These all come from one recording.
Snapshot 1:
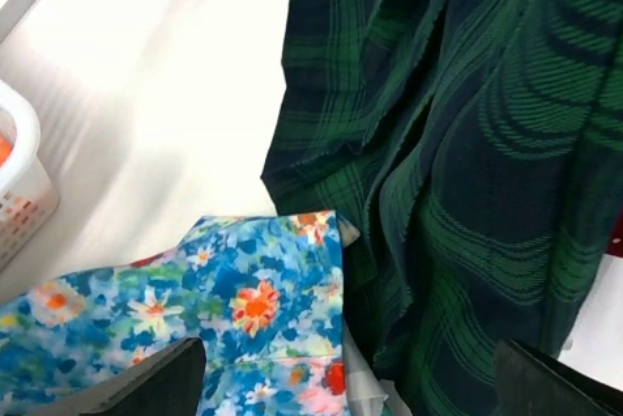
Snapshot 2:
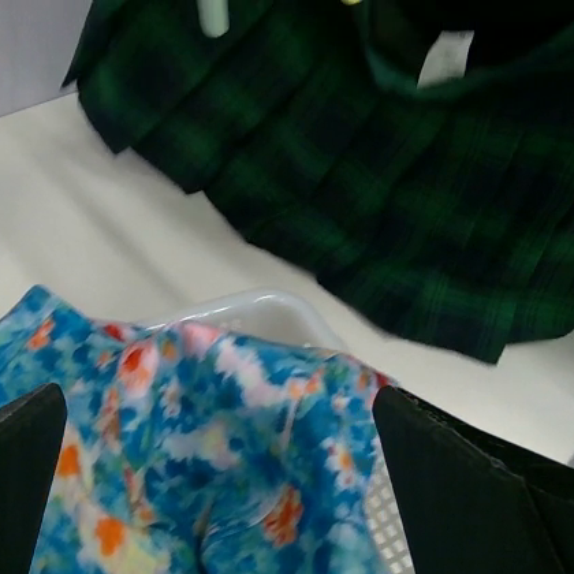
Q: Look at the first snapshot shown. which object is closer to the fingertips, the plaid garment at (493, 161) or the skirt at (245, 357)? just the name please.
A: plaid garment
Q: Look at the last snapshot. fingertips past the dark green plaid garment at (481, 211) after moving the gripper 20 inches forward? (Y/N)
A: Y
